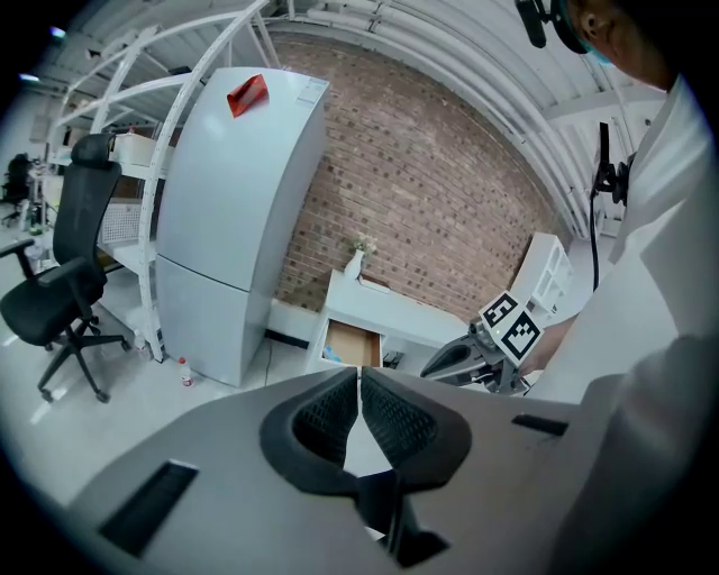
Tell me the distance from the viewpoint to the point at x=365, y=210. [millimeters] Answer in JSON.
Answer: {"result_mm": 1242}
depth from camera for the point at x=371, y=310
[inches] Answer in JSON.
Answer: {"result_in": 36.3}
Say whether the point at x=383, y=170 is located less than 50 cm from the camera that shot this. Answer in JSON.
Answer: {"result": false}
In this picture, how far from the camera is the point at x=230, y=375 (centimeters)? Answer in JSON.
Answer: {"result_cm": 78.7}
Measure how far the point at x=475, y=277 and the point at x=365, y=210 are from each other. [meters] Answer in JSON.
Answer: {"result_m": 1.337}
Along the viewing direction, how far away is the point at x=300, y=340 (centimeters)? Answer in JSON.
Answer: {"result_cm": 149.3}
